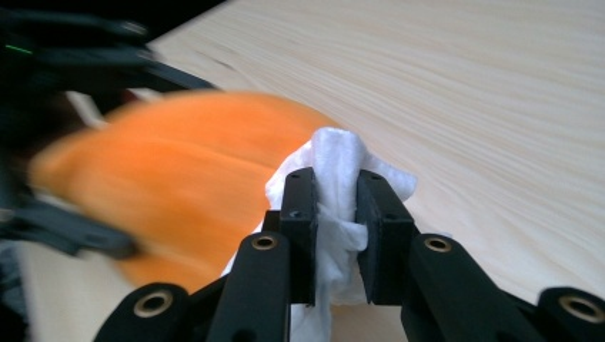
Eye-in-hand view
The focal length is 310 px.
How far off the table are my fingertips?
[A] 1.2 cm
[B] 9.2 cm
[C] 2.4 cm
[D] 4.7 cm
B
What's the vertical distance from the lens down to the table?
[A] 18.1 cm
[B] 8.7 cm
A
